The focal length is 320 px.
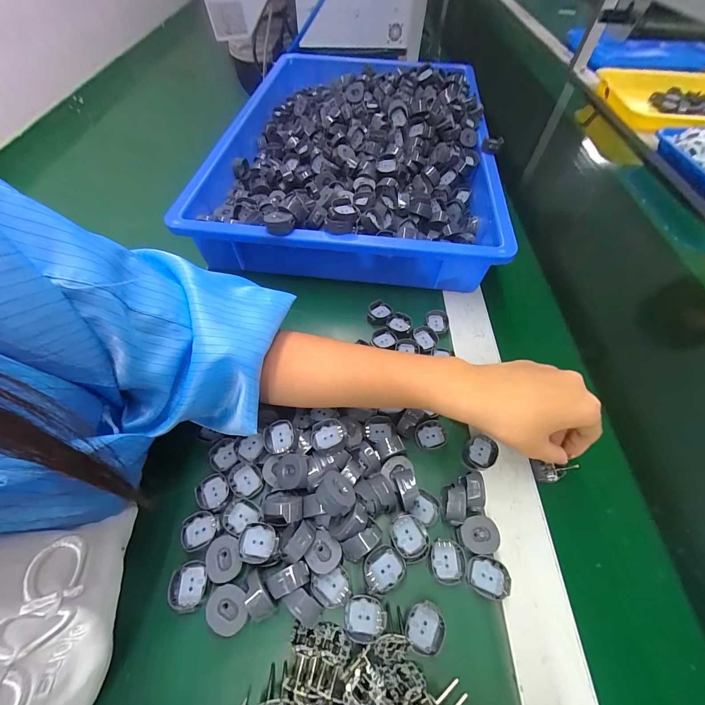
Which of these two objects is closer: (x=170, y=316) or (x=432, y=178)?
(x=170, y=316)

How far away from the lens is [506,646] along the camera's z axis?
0.705ft

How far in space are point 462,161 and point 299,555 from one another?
0.487 metres

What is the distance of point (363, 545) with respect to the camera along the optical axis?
0.707 feet

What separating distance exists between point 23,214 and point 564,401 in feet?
1.025

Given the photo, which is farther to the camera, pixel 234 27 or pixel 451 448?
pixel 234 27

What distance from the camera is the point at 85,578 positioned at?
0.530 feet

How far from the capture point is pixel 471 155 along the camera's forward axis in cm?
45.2

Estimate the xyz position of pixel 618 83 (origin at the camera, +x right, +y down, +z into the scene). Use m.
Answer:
(0.588, -0.594, 0.707)

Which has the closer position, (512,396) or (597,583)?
(512,396)

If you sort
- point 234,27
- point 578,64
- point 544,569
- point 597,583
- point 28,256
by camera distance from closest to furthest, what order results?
1. point 28,256
2. point 544,569
3. point 597,583
4. point 578,64
5. point 234,27

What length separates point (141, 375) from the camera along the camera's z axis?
0.179 m

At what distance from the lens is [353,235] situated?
33.7cm

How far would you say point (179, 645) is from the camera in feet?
0.699

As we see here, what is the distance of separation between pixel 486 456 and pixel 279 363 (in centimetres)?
19.4

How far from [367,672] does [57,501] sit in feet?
0.636

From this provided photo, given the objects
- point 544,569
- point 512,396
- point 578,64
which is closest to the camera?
point 512,396

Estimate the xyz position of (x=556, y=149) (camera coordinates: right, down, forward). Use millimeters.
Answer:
(659, -654, 1032)

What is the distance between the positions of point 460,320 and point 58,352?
33.7 centimetres

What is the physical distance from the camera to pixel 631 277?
100.8cm

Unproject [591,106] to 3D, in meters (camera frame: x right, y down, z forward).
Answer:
(0.572, -0.590, 0.766)

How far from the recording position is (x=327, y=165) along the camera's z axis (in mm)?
447

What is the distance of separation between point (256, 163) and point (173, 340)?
42.8cm
